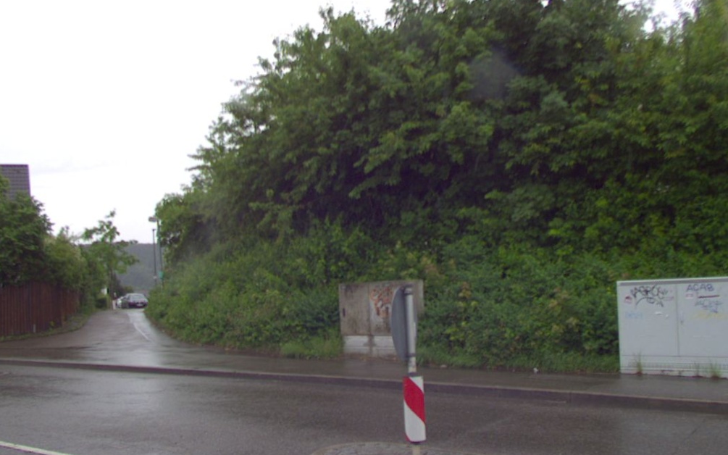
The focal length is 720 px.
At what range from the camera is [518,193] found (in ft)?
51.8

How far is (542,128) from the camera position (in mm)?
15782

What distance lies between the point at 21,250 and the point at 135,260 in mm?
26044

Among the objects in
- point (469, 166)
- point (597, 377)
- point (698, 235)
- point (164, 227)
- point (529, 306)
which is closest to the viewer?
point (597, 377)

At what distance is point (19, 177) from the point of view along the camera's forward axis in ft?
132

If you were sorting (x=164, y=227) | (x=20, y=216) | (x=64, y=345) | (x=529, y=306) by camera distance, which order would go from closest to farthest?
(x=529, y=306) → (x=64, y=345) → (x=20, y=216) → (x=164, y=227)

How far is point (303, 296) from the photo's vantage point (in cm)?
1642

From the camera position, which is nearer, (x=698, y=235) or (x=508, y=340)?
(x=508, y=340)

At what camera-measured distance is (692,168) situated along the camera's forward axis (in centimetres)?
1532

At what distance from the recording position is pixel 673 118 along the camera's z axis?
49.0 feet

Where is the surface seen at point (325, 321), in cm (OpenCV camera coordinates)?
(-87, 203, 1595)

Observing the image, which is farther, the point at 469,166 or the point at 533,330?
the point at 469,166

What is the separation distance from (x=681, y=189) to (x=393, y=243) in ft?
20.9

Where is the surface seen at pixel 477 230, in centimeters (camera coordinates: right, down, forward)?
(251, 8, 1639)

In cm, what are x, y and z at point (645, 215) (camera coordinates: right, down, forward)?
(605, -22, 1633)

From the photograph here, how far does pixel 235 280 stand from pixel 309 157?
171 inches

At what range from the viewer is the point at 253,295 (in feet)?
58.2

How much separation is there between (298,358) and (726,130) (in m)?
9.54

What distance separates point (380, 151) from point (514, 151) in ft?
9.57

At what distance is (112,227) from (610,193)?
37.9 metres

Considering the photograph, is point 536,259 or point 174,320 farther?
point 174,320

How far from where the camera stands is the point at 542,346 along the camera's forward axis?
43.5ft

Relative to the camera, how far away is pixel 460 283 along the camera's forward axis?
14.6m
